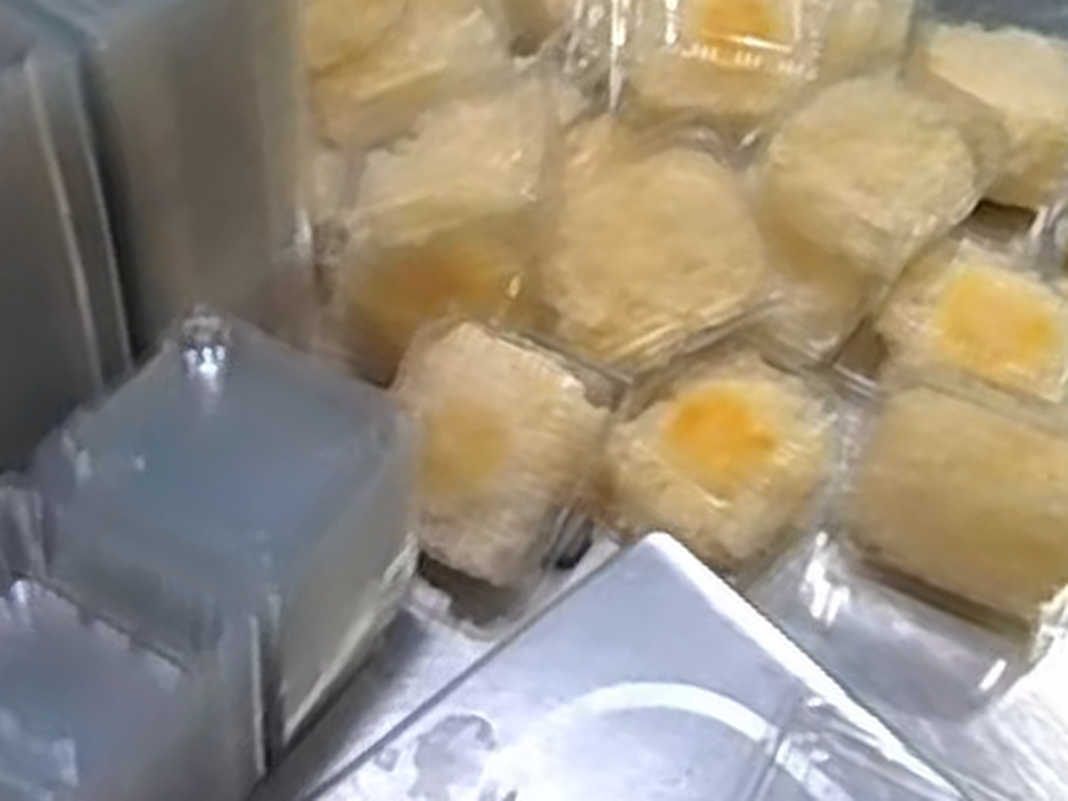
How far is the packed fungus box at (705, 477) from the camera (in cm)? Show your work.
Edges: (612, 427), (820, 511)
Physical span ≈ 11.9 cm
Apparent span = √((820 - 612)² + (511 - 427)²) = 224 px
Focal length ≈ 1530 px
Depth = focal length × physical span / apparent span = 1530 × 11.9 / 224 = 81.3 cm
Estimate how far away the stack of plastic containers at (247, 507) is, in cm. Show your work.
Edges: (66, 422), (366, 652)
Physical span ≈ 17.1 cm
Apparent span = √((366 - 66)² + (652 - 422)²) = 378 px
Depth = focal length × physical span / apparent span = 1530 × 17.1 / 378 = 69.2 cm
